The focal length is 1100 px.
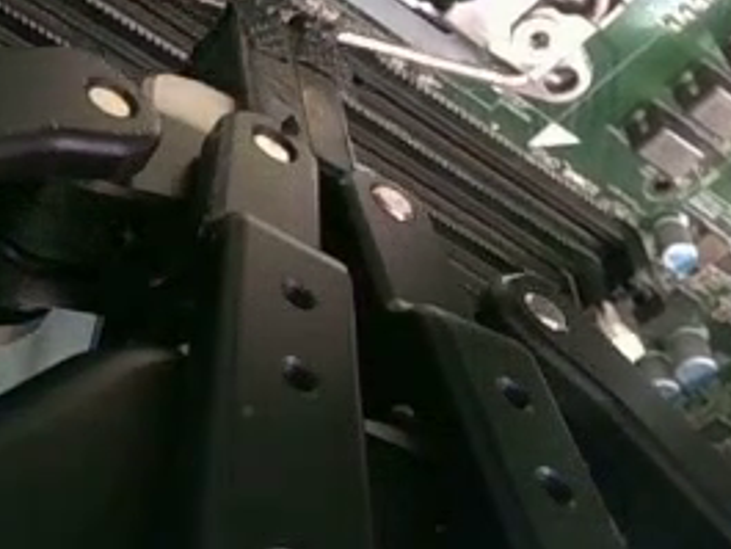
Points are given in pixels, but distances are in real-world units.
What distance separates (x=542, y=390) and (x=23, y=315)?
1.93 inches

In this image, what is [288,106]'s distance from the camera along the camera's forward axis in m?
0.134

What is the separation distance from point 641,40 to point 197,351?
122 mm

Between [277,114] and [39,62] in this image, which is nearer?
[39,62]

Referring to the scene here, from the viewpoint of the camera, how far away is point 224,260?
0.305ft

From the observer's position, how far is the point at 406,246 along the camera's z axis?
0.396ft

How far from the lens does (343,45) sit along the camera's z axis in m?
0.181

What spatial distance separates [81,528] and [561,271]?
156mm

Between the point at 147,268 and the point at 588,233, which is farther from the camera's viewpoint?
the point at 588,233

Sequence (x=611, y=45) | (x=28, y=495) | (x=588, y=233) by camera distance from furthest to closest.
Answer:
1. (x=588, y=233)
2. (x=611, y=45)
3. (x=28, y=495)

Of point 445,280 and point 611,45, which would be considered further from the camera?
point 611,45

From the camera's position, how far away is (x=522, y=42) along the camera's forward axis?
0.177 metres

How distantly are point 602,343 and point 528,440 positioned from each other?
3.4 centimetres

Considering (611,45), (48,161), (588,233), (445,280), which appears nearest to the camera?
(48,161)

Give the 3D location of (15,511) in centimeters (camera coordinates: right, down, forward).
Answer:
(-2.2, 1.5, 6.8)

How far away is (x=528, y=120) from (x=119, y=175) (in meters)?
0.104

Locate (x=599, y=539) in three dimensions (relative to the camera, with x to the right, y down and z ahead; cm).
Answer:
(1.7, 1.9, 8.7)

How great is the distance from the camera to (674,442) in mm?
113

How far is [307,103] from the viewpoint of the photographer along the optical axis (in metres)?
0.138

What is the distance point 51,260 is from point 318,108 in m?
0.046

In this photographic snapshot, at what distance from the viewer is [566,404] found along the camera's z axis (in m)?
0.114

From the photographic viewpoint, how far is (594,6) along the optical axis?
0.570 ft

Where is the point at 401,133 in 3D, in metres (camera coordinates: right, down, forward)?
(0.006, -0.025, 0.193)
